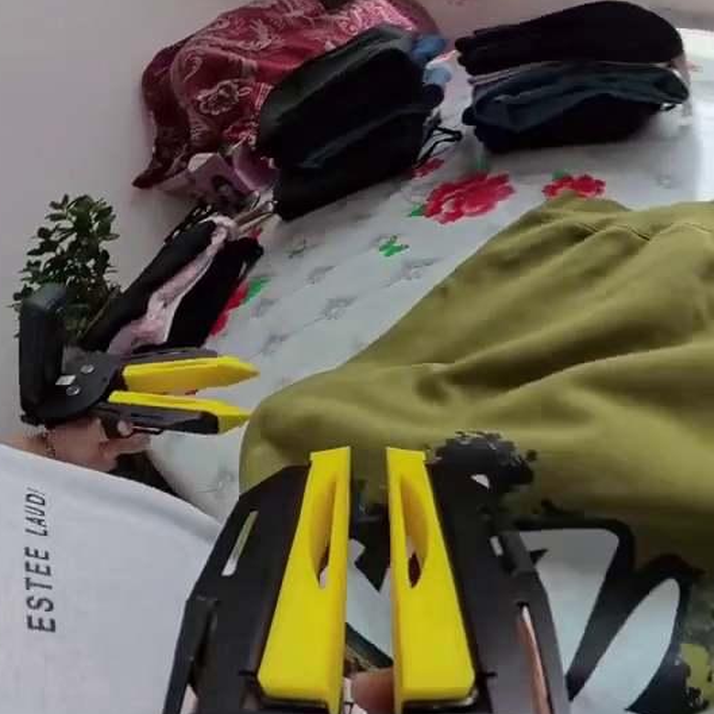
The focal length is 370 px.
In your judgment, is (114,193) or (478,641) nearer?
(478,641)

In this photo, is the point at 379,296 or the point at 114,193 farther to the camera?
the point at 114,193

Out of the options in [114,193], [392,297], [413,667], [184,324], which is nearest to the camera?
[413,667]

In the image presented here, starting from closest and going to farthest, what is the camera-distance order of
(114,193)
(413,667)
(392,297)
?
(413,667)
(392,297)
(114,193)

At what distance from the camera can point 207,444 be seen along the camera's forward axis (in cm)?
54.0

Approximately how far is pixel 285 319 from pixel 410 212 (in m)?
0.277

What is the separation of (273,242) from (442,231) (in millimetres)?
479

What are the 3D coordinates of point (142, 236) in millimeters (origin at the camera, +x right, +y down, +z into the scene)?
(-858, -538, 1406)

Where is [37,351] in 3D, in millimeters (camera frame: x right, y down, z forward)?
(-239, -21, 227)

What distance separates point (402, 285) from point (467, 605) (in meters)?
0.478

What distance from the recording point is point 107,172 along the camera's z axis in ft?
4.172

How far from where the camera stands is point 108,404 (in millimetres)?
252

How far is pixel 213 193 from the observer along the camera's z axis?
132.2cm

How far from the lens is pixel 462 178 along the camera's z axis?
0.624 metres

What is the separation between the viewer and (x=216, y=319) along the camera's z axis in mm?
798

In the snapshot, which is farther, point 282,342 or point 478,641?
point 282,342

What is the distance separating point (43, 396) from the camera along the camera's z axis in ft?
0.804

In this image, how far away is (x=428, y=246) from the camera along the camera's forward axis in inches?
21.33

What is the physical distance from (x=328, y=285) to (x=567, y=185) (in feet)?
1.286

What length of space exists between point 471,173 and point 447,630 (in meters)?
0.702

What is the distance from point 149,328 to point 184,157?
1.048 metres

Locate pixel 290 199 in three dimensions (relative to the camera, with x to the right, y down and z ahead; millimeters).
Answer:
(-151, -381, 877)

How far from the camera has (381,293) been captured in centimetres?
53.0
